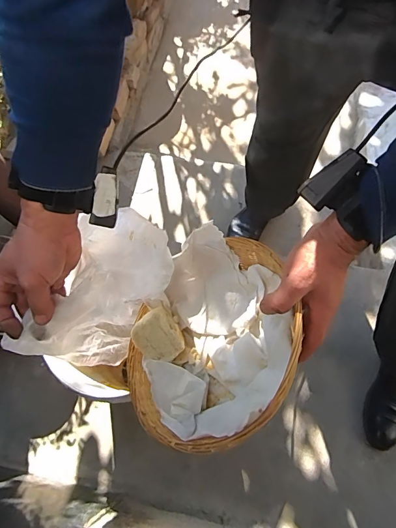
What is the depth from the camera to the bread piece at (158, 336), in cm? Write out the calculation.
Opposite edges: (142, 316), (177, 357)
Physical span across the view ≈ 8.3 cm
Span in pixels = √((177 - 142)² + (357 - 316)²) = 54 px
Focal length ≈ 370 px
Distance = focal length · physical span / span in pixels = 370 · 8.3 / 54 = 56.9 cm
